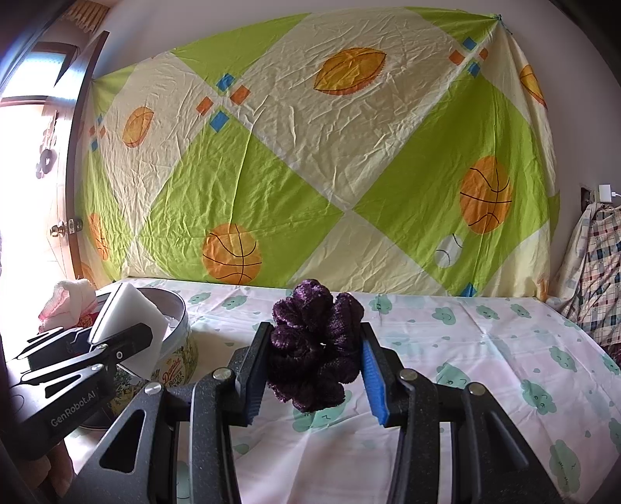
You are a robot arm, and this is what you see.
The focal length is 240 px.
Seen from the camera, the spot at pixel (162,390) lies at a depth of 0.063m.
Seen from the camera, the spot at pixel (275,339) lies at a depth of 0.105m.
Seen from the camera, the spot at pixel (183,280) lies at a depth of 0.558m.
